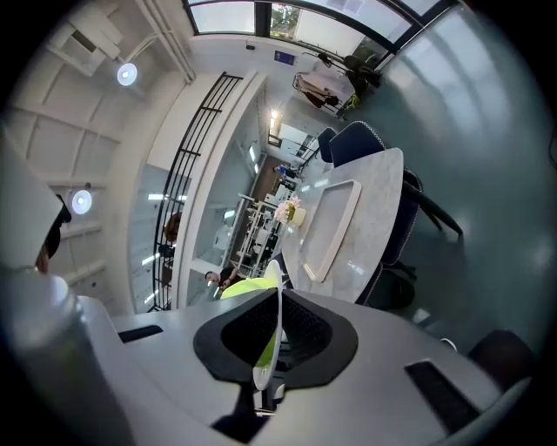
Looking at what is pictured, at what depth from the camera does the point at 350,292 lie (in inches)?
12.03

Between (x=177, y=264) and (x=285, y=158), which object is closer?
(x=177, y=264)

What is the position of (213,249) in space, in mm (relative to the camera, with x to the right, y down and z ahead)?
(-2395, 836, 4425)

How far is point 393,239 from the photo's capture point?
19.54 inches

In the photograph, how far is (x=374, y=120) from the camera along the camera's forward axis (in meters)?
1.470

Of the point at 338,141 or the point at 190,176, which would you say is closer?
the point at 338,141

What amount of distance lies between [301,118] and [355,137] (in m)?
4.243

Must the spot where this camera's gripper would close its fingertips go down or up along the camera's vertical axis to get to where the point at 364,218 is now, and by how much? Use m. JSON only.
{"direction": "up", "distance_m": 0.077}

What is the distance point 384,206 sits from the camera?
0.290 metres

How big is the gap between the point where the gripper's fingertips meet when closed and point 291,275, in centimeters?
68.7

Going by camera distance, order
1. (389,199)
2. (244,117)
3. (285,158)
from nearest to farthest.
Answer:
(389,199), (244,117), (285,158)

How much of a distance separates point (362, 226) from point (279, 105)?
493.0 centimetres

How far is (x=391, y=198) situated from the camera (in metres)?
0.273

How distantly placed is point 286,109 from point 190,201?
3836 millimetres

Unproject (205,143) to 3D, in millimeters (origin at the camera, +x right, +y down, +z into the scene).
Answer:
(-1711, -1917, 2507)

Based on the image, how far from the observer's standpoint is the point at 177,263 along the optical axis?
2895 mm

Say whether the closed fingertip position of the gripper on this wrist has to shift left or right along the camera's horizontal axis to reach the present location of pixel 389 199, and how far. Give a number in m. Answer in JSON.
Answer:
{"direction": "right", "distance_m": 0.288}

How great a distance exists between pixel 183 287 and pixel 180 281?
0.183 meters

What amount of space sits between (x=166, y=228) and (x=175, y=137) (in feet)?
8.436

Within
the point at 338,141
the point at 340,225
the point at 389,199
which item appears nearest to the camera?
the point at 389,199

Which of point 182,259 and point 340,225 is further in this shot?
point 182,259

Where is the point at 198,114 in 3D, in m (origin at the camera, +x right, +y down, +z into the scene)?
(-2.167, -2.987, 2.550)

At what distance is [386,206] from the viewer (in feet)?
0.921

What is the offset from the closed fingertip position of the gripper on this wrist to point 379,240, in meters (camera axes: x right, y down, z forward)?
(0.250, -0.017, 0.172)

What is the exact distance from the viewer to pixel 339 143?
54.7 centimetres

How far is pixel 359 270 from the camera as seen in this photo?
308 millimetres

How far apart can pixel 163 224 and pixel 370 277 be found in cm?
445.2
